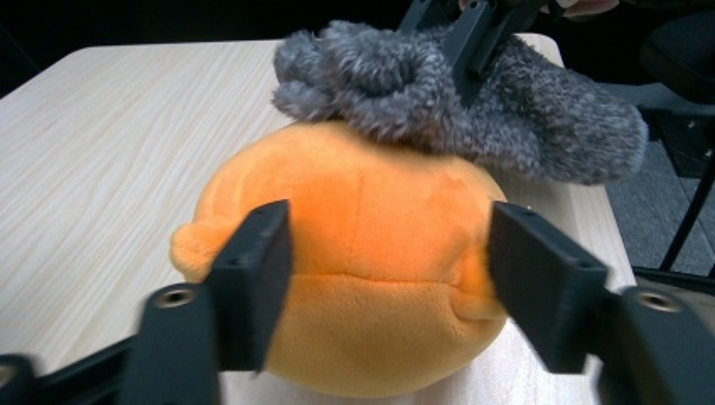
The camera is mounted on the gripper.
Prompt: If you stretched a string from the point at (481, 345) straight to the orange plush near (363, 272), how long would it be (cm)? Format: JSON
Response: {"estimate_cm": 4.1}

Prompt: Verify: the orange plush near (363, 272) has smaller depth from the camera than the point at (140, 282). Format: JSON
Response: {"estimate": true}

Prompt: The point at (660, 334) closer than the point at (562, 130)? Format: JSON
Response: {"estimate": true}

